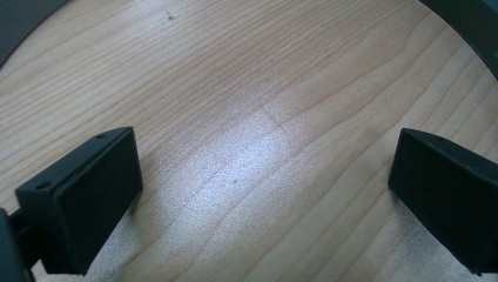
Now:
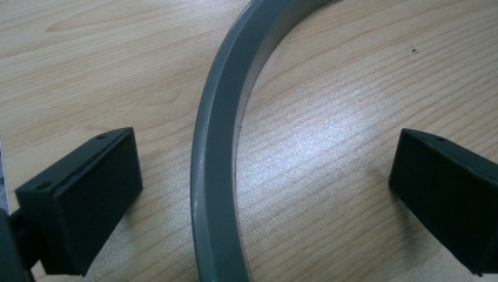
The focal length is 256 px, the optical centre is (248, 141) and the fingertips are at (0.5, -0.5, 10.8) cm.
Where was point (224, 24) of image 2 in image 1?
out of view
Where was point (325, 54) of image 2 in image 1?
[80, 35]
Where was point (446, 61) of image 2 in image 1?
[199, 23]
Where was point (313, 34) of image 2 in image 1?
[71, 18]
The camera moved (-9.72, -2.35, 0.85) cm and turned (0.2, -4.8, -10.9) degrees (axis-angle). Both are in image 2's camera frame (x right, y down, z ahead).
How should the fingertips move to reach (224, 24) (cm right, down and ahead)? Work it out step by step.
Match in image 1: out of view, so can't triangulate
Depth ≈ 12.8 cm
Right of the camera = (x - centre x) · depth / focal length = (224 - 248) · 12.8 / 256 = -1.2 cm
Down from the camera = (y - centre y) · depth / focal length = (24 - 141) · 12.8 / 256 = -5.9 cm
From the fingertips = (right, down, depth) - fingertips = (-1.2, -5.9, 12.8) - (0.5, -0.5, 10.8) = (-1.7, -5.4, 2.0) cm
Between the fingers? no
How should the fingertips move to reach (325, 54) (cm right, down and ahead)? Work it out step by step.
Match in image 1: (80, 35)
Lens distortion: small
Corrected for the turn = (80, 35) rotated by (-0.2, 4.8, 10.9) degrees = (131, 14)
Parallax in x = 131 - 325 = -194 px
Pixels from centre = 131 - 248 = -117 px
Depth = (focal length · move right - pixels from centre · move ahead) / parallax = (256 · (-9.72) - (-117) · 0.85) / (-194) = (-2488.32 - (-99.45)) / (-194) = -2388.87 / (-194) = 12.3 cm
Right of the camera = (x - centre x) · depth / focal length = (325 - 248) · 12.3 / 256 = 3.7 cm
Down from the camera = (y - centre y) · depth / focal length = (54 - 141) · 12.3 / 256 = -4.2 cm
From the fingertips = (right, down, depth) - fingertips = (3.7, -4.2, 12.3) - (0.5, -0.5, 10.8) = (3.2, -3.7, 1.5) cm
Between the fingers? no
